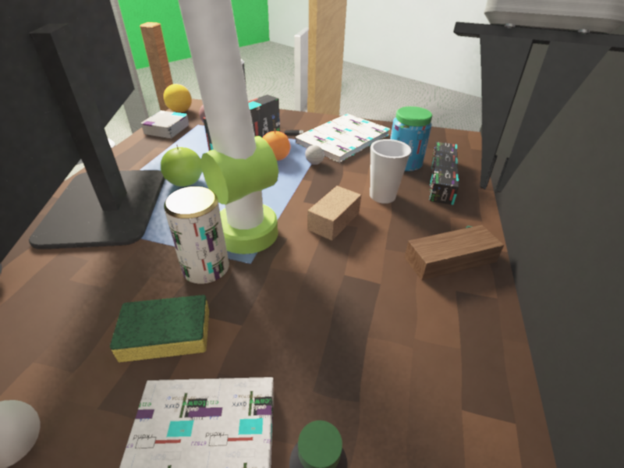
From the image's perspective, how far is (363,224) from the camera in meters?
0.636

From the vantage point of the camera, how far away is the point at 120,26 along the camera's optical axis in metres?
2.096

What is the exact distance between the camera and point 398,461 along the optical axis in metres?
0.355

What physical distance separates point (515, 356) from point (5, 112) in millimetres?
645

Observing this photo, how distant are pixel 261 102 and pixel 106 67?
0.973 feet

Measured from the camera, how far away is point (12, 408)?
0.337 meters

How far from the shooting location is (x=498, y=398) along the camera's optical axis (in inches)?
15.92

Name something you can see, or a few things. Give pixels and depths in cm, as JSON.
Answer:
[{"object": "ball", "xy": [314, 154], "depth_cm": 76.0}, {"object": "jar", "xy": [413, 133], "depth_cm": 71.5}, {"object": "box", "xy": [333, 212], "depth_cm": 59.2}, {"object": "sponge", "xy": [161, 328], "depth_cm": 42.9}]

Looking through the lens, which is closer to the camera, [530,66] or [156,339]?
[156,339]

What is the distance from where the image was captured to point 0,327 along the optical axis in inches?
18.21

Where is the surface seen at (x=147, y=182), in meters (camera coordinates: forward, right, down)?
(0.705, -0.310, -0.097)

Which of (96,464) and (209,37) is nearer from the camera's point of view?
(96,464)

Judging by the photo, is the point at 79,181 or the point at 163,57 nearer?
the point at 79,181

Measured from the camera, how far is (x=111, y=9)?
2.330 ft

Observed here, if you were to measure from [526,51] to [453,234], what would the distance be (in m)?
0.391

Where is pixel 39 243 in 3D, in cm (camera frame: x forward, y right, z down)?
(56.6, -41.2, 1.5)

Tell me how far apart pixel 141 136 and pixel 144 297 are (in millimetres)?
519

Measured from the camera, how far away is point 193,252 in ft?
1.575
